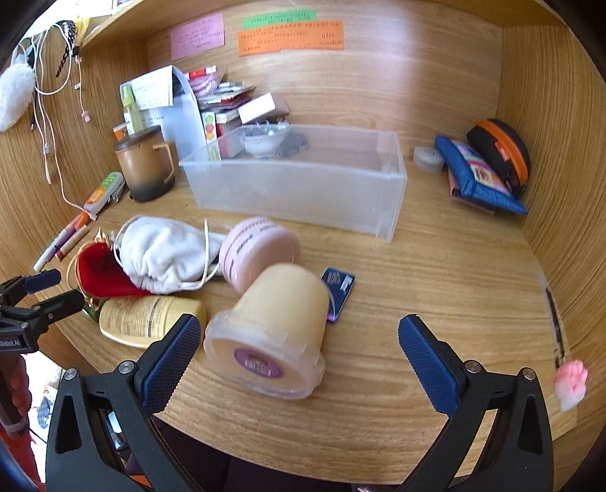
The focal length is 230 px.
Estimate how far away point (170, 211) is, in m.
0.306
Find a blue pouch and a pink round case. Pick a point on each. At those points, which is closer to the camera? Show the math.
Blue pouch: pixel (478, 181), depth ≈ 23.4 cm
Pink round case: pixel (257, 243), depth ≈ 15.4 cm
Depths: 15.4 < 23.4
Closer: pink round case
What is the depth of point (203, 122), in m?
0.351
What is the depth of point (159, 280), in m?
0.160
